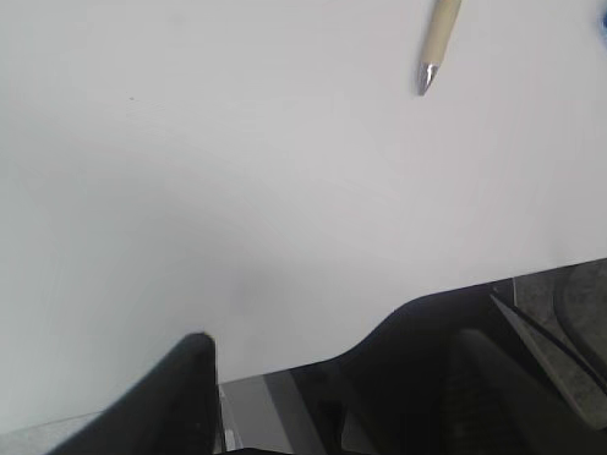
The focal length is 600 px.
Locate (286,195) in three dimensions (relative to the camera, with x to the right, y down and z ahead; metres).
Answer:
(-0.009, -0.017, 0.317)

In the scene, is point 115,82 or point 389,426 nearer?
point 115,82

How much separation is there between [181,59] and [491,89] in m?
0.167

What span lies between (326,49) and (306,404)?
1.744ft

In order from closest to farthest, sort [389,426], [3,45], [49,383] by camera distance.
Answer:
[3,45] < [49,383] < [389,426]

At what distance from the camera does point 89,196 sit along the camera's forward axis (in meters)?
0.298

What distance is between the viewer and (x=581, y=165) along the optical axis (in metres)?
0.348

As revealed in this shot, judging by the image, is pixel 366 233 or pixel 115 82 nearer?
pixel 115 82

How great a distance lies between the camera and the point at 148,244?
306mm

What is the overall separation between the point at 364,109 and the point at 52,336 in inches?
7.69

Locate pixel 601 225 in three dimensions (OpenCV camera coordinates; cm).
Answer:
(17.7, -0.1, 35.6)

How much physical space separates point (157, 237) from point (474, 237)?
6.86 inches

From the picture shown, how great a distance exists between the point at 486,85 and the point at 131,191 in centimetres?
19.8

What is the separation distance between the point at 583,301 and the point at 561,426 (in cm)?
121.9

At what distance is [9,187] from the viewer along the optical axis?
0.955 feet

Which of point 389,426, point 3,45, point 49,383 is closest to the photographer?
point 3,45

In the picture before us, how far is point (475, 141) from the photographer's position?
333 millimetres

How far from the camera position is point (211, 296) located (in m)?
0.316

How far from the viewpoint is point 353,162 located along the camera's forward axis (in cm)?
32.1

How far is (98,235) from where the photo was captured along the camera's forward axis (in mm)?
301

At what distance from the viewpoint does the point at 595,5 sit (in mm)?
336

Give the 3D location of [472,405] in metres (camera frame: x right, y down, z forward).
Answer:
(0.029, 0.030, 0.102)

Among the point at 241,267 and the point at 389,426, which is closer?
the point at 241,267
